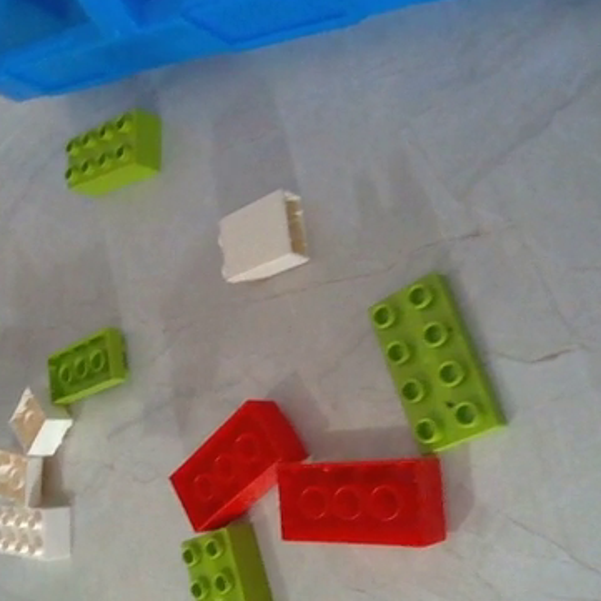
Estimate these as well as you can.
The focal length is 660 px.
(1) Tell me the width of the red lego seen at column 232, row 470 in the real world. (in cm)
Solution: 3.5 centimeters
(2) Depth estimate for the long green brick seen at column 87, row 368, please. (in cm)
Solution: 38.9 centimeters
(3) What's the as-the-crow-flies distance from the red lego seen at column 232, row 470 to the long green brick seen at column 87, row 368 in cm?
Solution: 13.2 centimeters
